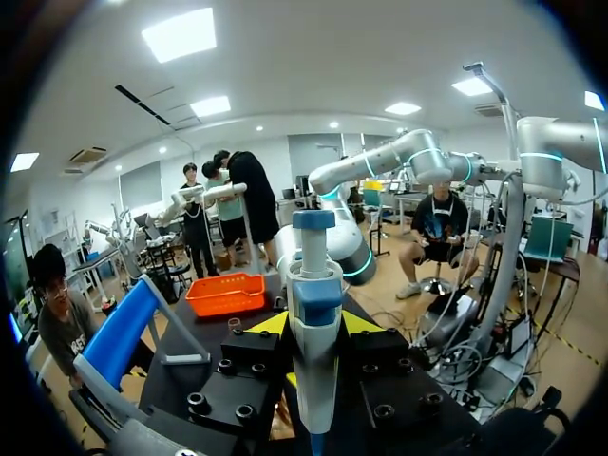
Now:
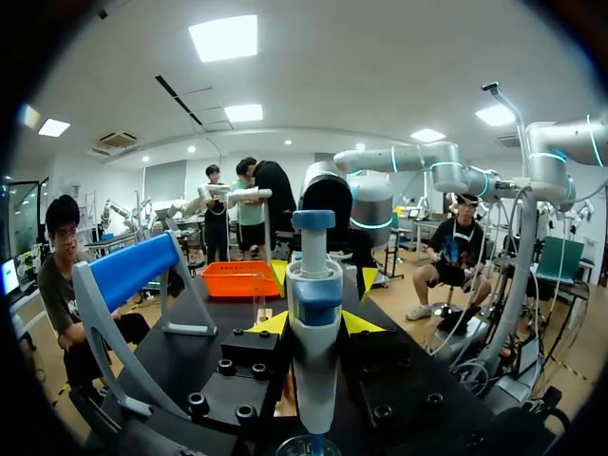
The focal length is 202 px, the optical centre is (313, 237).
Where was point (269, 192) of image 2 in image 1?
[244, 186]
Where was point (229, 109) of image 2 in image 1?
[195, 105]
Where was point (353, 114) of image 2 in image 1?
[324, 94]
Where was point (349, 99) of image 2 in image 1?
[317, 80]
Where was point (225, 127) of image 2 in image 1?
[193, 123]
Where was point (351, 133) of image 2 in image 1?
[323, 112]
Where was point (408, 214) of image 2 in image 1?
[389, 187]
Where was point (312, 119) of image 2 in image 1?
[281, 103]
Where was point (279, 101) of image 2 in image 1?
[246, 89]
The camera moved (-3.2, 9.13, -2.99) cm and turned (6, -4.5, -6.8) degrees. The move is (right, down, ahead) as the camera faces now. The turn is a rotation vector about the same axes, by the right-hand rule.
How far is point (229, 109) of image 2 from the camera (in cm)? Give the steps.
Same point in image 1: (195, 105)
Lens distortion: too large to triangulate
Estimated depth ≈ 242.5 cm
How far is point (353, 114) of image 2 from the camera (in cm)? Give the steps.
Same point in image 1: (324, 94)
Lens distortion: too large to triangulate
Estimated depth ≈ 301.1 cm
